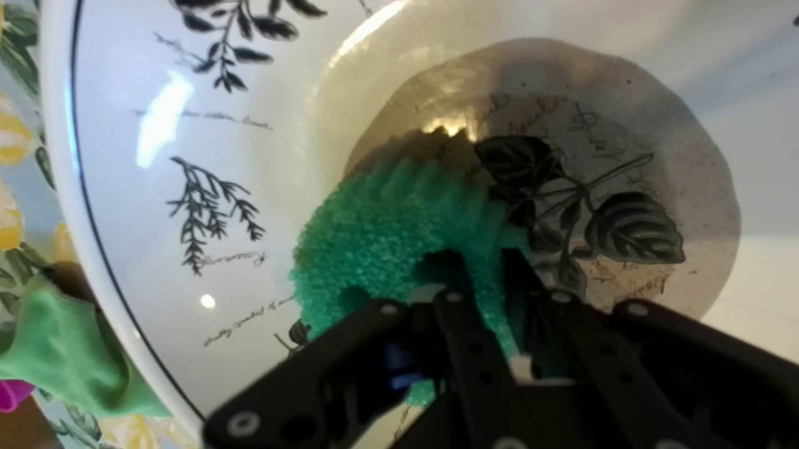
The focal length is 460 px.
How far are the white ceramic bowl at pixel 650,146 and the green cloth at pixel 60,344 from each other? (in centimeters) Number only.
37.7
